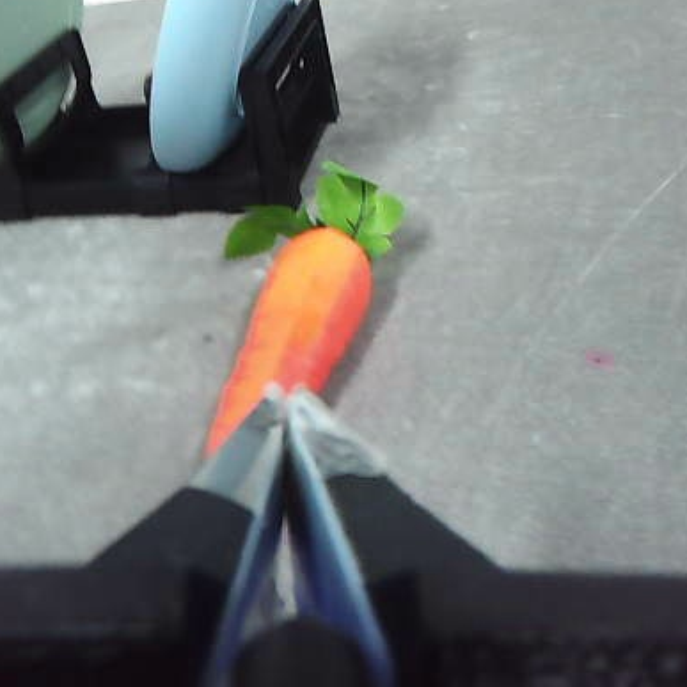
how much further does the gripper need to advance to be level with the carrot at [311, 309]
Still 15.9 cm.
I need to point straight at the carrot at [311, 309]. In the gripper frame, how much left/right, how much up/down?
It's 1.0 cm right and 5.5 cm down in the gripper's frame.
